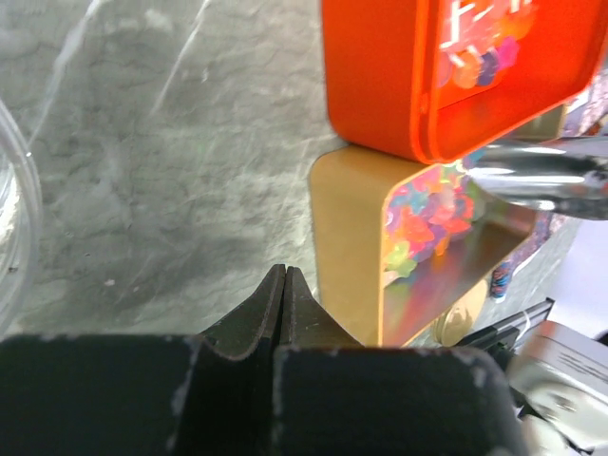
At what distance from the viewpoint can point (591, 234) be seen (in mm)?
665

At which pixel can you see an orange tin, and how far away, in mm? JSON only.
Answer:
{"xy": [375, 76], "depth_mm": 153}

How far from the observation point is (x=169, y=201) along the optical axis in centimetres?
15.1

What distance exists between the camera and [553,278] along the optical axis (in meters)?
0.659

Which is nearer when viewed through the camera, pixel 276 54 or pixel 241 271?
pixel 276 54

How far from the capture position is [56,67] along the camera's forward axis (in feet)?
0.366

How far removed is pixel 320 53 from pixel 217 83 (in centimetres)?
5.4

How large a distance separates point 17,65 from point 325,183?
0.125 metres

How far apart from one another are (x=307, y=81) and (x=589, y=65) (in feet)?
0.649

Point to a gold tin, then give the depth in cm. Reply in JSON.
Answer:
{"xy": [349, 249], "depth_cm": 19.0}

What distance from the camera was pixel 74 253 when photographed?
0.135 metres

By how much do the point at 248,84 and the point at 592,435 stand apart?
0.686 feet

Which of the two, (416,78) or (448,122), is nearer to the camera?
(416,78)

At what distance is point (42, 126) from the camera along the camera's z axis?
11.5 cm

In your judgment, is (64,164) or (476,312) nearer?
(64,164)

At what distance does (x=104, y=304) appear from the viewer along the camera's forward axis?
0.149m

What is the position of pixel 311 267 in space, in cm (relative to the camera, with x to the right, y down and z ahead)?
(0.5, 2.2, 22.2)

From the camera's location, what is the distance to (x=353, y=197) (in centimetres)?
17.1

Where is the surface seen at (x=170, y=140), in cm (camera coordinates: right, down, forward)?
(-5.0, -3.4, 14.2)
